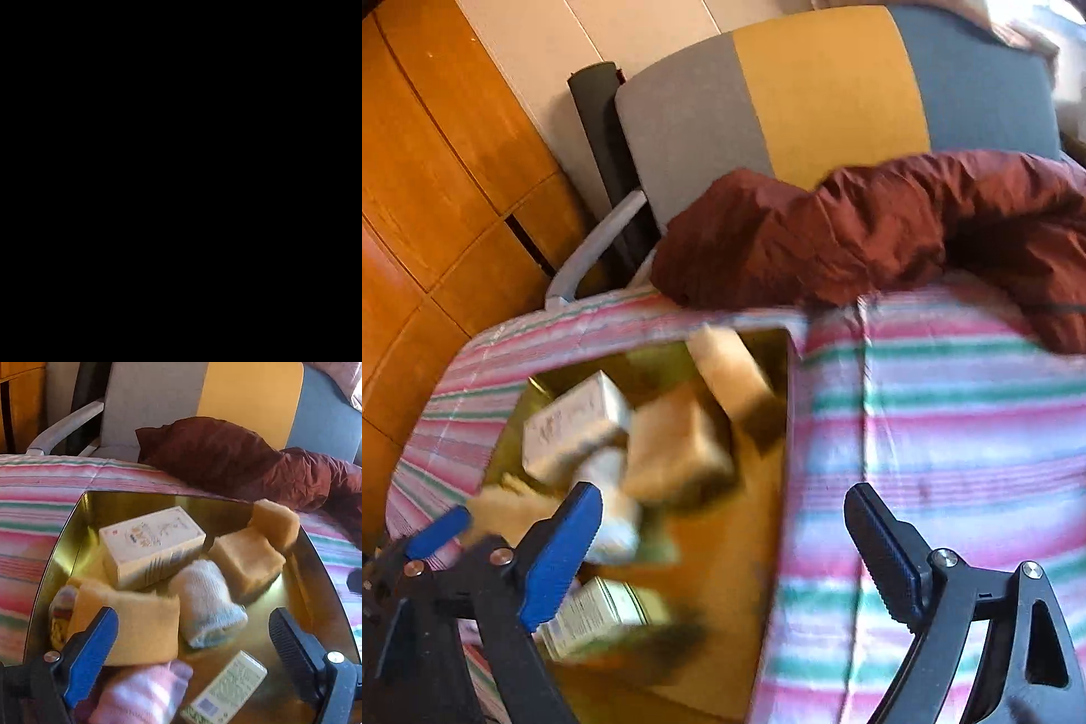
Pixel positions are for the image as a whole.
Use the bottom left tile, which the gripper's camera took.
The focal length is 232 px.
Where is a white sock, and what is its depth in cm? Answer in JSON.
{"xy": [207, 608], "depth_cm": 18.0}
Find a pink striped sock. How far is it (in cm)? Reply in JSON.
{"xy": [138, 707], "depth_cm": 11.5}
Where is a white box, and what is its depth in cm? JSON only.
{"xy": [153, 542], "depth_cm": 20.9}
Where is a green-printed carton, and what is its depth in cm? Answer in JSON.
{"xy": [224, 694], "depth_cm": 14.1}
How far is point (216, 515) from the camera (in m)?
0.288
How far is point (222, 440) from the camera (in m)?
0.348
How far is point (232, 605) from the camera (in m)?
0.190
